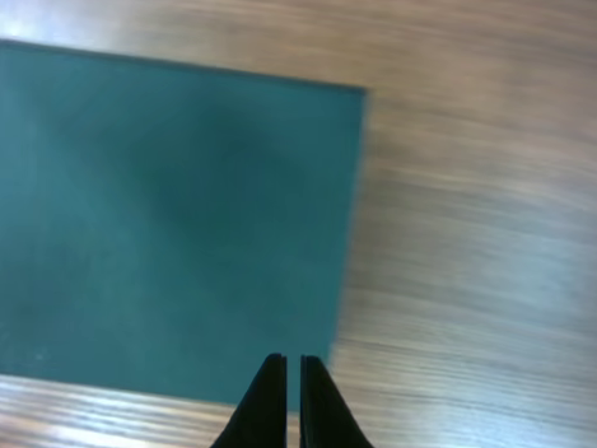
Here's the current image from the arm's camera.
The distance between the lens and the spot at [279, 290] is 0.221 metres.
The spot at [575, 31] lies at a distance from the spot at [392, 13] of about 0.135 metres.
Seen from the camera, the container at [157, 213] lies at a depth of 0.219 metres.
